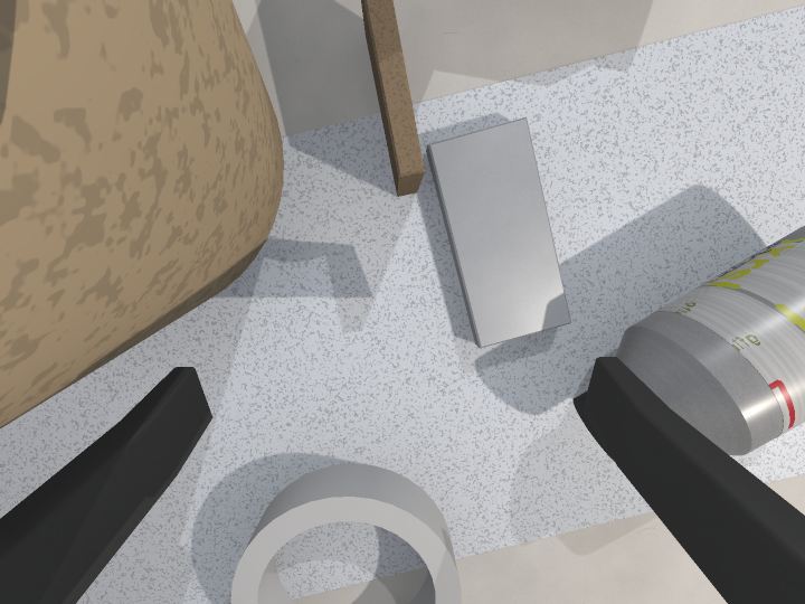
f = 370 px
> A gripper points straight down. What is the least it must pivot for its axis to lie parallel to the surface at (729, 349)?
approx. 48°
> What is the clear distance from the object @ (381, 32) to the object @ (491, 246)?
approx. 0.7 cm
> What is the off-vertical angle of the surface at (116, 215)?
approx. 9°
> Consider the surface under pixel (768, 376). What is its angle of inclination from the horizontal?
approx. 15°
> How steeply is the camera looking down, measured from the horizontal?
approx. 83°
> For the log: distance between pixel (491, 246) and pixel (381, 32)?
approx. 8.4 cm
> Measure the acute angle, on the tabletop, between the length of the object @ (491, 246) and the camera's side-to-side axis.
approx. 75°
